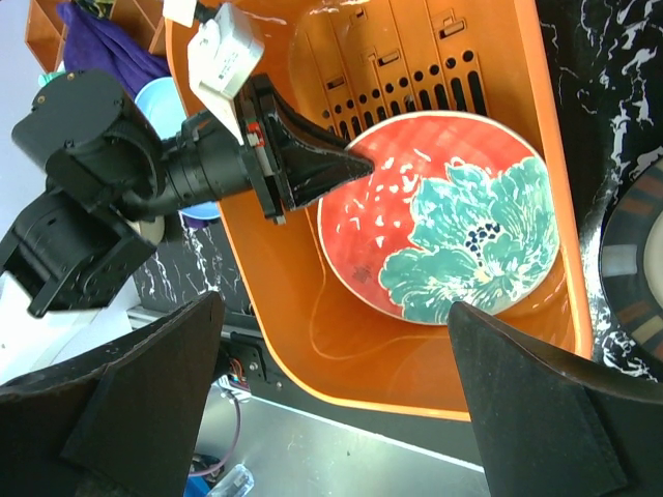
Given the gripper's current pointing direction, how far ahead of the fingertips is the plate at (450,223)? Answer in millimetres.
189 millimetres
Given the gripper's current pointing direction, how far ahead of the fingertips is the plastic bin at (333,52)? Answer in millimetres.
348 millimetres
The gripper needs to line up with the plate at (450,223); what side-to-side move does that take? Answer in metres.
right by 0.111 metres
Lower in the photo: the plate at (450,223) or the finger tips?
the finger tips
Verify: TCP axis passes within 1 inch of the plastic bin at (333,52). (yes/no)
no
